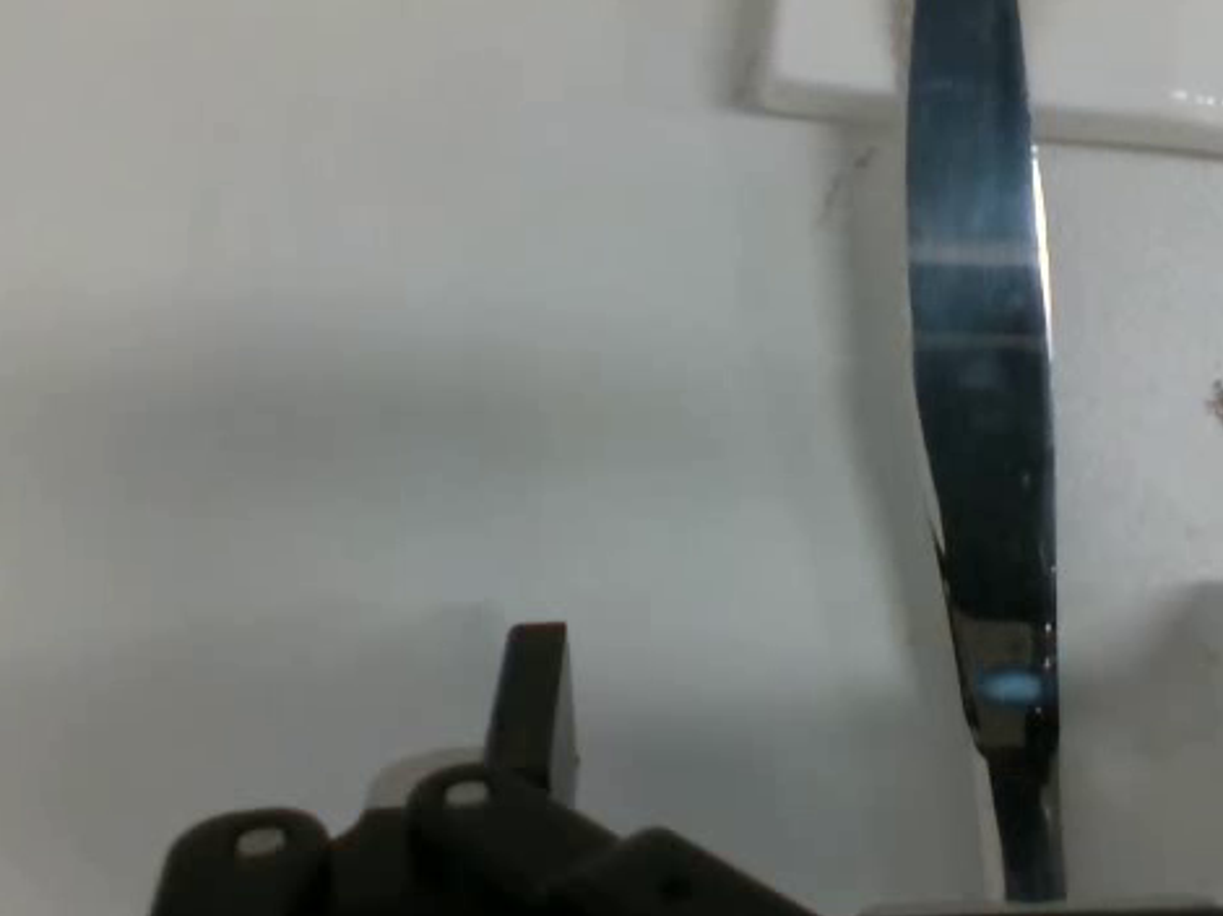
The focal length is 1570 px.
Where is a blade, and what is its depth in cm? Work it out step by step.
Pixel: (971, 170)
Opposite edges: (917, 380), (1049, 372)
Apparent span = sqrt((1049 - 917)^2 + (380 - 372)^2) = 132 px
Real span ≈ 1.6 cm
Depth = focal length * real span / apparent span = 1570 * 1.6 / 132 = 19.0 cm
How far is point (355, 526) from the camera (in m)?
0.214
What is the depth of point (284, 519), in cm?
21.5
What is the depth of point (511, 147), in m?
0.211
